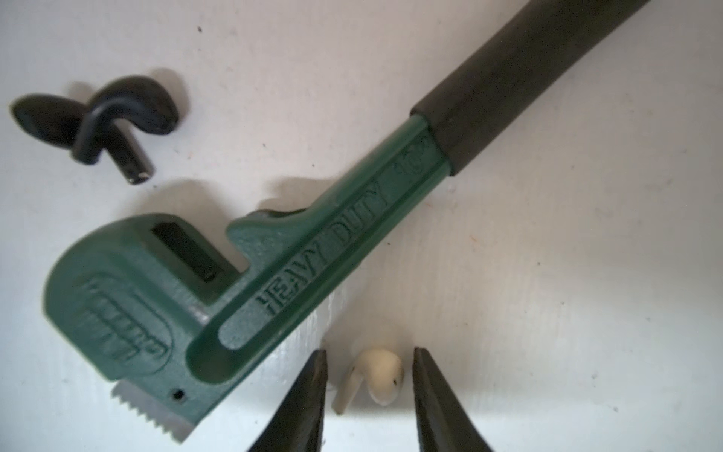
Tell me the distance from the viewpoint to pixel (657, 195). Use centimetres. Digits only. 9.3
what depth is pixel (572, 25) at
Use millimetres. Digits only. 72
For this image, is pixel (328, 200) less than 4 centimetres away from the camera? no
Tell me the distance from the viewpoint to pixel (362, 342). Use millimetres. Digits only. 98
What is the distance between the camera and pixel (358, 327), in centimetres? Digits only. 9.7
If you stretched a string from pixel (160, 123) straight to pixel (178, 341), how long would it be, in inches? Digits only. 2.4
